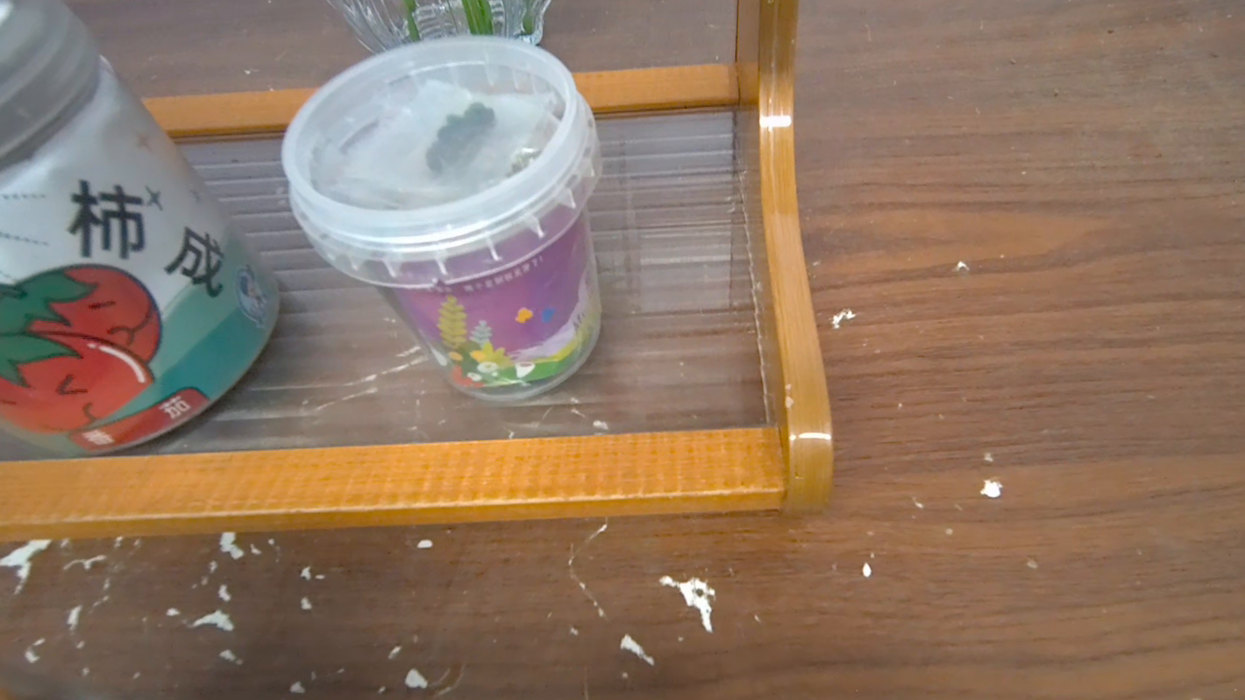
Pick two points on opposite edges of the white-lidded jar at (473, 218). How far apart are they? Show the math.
Real size ~ 6.0 cm
Edge pixels: (297, 218), (586, 218)
Size in pixels = 586 - 297 = 289 px
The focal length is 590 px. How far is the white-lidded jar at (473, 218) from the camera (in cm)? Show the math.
Depth = focal length * real size / size in pixels = 590 * 6.0 / 289 = 12.2 cm
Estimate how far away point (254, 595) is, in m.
0.164
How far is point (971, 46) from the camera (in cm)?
29.1
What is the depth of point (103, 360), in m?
0.150
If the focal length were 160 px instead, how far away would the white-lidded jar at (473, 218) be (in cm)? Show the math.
Depth = focal length * real size / size in pixels = 160 * 6.0 / 289 = 3.3 cm
